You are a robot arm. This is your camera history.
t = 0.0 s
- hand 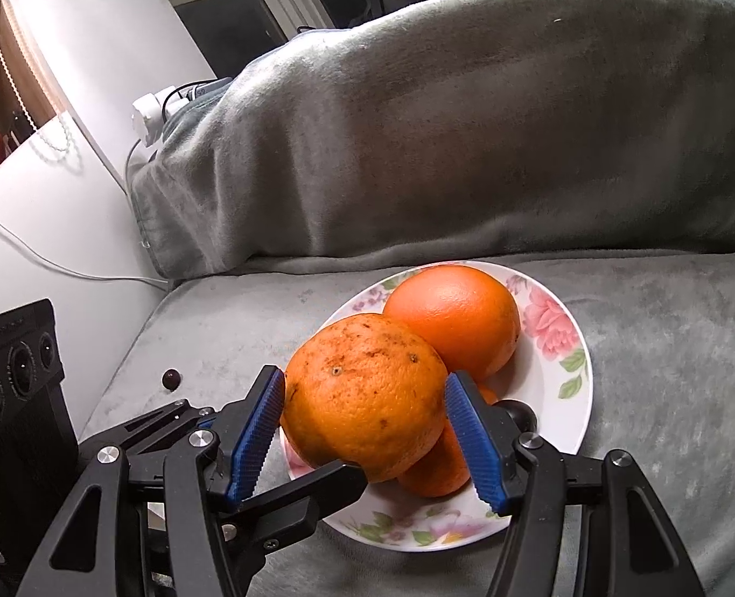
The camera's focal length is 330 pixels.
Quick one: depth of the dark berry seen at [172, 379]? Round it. 32 cm
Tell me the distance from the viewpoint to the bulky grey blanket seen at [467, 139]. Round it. 19 cm
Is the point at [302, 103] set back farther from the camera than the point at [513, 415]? Yep
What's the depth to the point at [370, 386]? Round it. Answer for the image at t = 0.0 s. 11 cm
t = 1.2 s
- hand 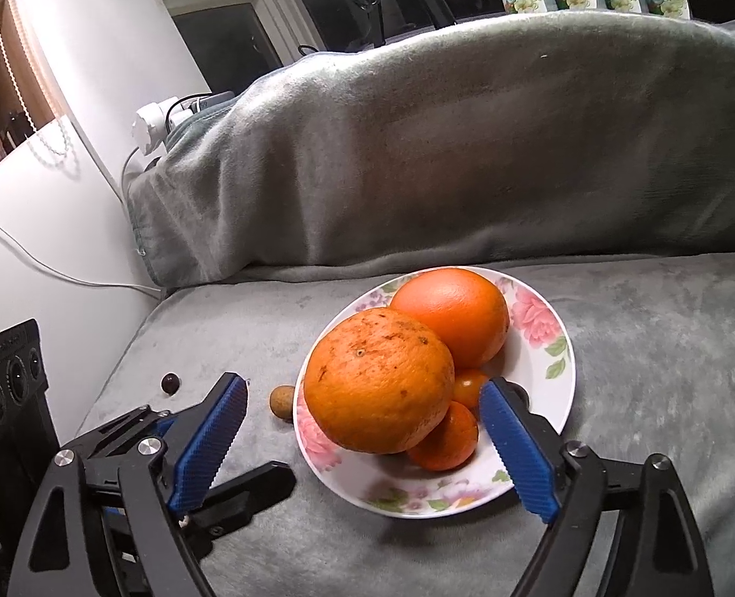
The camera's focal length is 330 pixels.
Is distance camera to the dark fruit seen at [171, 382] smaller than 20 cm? Nope
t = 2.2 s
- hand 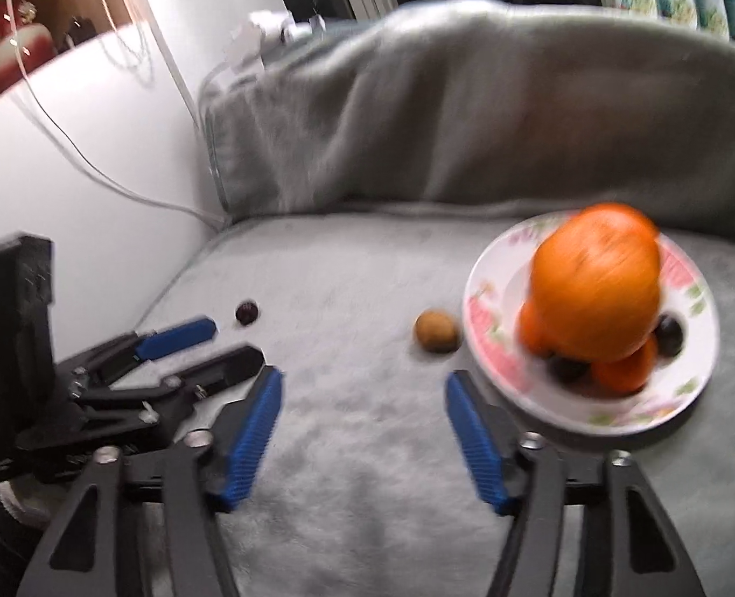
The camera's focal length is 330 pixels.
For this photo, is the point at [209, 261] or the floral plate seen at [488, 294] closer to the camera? The floral plate seen at [488, 294]
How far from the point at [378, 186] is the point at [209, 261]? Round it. 26 cm
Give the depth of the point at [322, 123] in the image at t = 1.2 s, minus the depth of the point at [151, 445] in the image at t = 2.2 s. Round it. 14 cm
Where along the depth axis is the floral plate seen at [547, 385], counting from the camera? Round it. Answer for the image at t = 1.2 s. 16 cm
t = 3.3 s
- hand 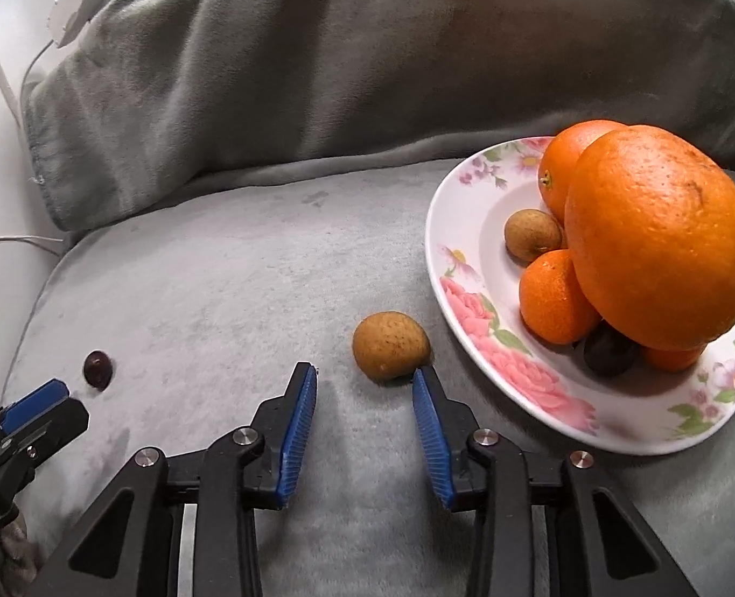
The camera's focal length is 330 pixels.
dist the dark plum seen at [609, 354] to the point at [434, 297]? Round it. 8 cm
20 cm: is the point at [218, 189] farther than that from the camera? Yep
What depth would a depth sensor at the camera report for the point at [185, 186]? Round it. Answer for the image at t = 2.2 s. 43 cm
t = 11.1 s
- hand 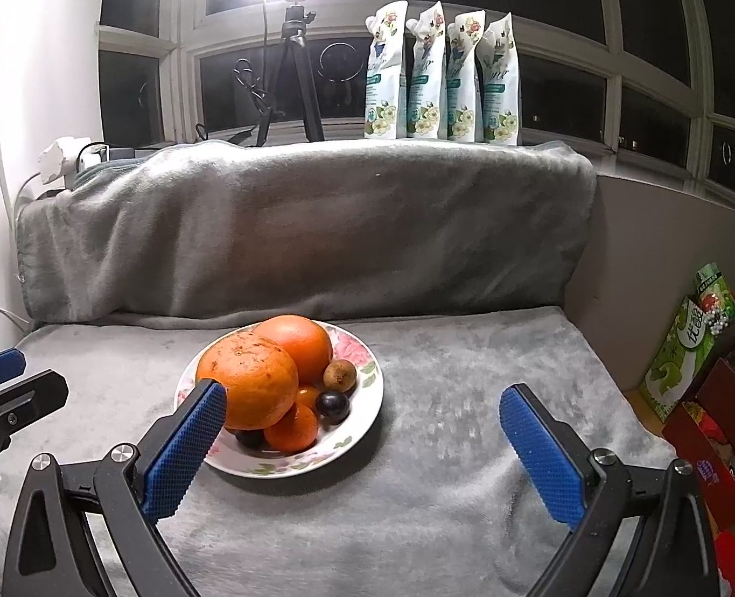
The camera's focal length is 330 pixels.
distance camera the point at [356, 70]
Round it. 91 cm
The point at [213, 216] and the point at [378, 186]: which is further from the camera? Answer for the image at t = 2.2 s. The point at [213, 216]
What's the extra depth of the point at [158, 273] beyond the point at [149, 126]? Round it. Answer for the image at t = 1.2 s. 14 cm
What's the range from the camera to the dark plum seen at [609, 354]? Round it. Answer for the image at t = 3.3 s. 10 cm
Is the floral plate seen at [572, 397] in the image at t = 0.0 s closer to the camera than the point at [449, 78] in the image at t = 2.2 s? Yep
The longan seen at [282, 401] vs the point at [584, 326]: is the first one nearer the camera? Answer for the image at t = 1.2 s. Nope
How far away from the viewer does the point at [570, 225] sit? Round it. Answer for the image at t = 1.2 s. 23 cm
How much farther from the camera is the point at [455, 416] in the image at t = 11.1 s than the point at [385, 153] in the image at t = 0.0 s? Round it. 5 cm
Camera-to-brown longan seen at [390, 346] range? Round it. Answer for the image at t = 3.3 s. 12 cm
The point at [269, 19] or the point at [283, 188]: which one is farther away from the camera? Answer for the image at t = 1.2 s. The point at [269, 19]
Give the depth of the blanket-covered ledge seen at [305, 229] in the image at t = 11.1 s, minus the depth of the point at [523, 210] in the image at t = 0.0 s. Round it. 11 cm
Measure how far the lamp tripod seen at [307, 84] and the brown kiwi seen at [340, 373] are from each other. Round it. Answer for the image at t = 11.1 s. 34 cm
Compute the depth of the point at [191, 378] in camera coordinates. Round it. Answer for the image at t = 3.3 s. 15 cm
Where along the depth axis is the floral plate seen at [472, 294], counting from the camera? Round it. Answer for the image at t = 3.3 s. 12 cm
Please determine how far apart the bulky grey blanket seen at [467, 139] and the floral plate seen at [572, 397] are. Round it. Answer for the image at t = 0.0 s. 16 cm
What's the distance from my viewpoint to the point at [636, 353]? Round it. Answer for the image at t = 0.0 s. 15 cm
